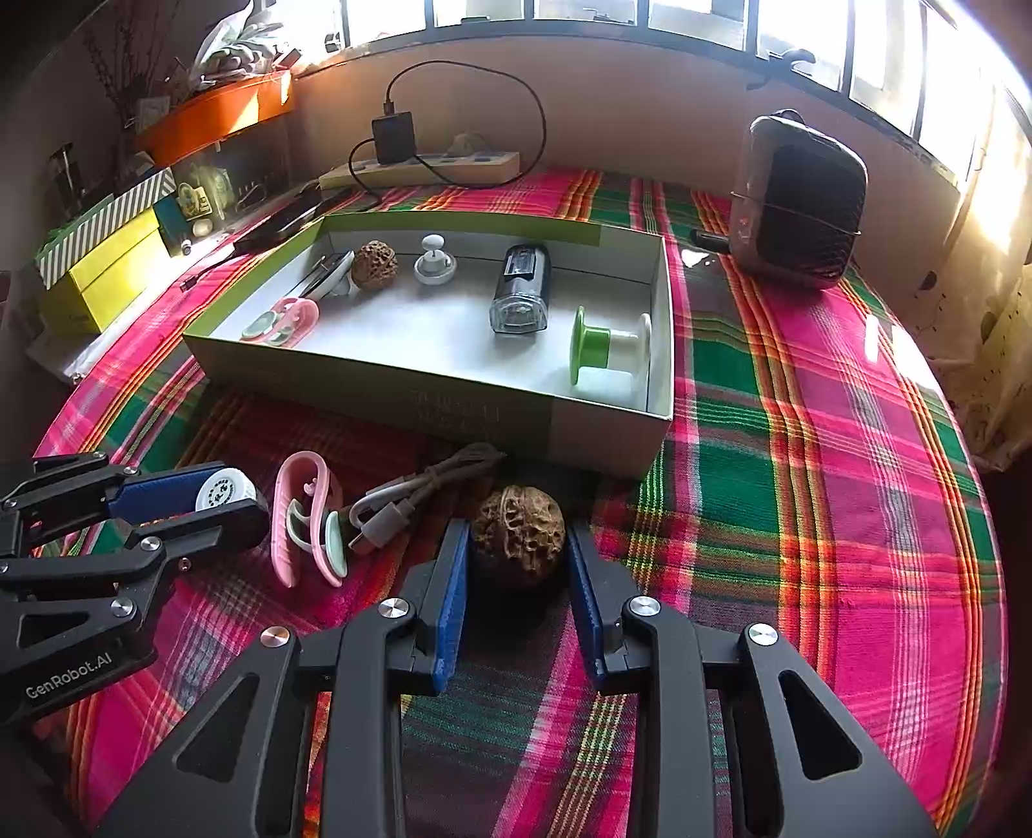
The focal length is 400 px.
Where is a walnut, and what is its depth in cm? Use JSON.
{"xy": [517, 528], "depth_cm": 10.6}
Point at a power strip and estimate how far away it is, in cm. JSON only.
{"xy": [485, 167], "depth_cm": 36.0}
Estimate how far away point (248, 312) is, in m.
0.200
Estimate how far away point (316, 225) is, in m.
0.236
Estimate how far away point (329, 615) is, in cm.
11.1
